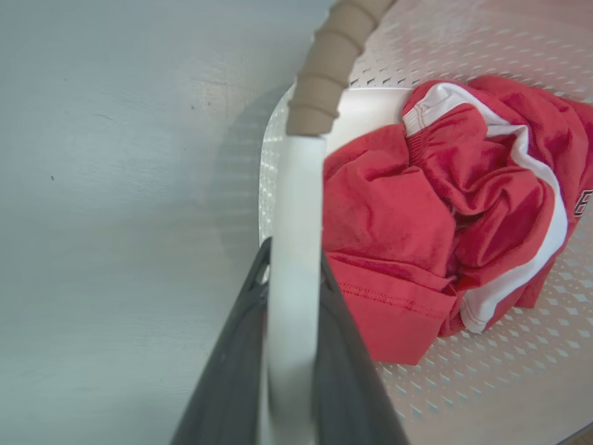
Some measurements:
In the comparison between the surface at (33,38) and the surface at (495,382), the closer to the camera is the surface at (33,38).
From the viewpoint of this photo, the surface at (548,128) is nineteen centimetres away.
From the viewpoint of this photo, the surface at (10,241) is eighteen centimetres away.
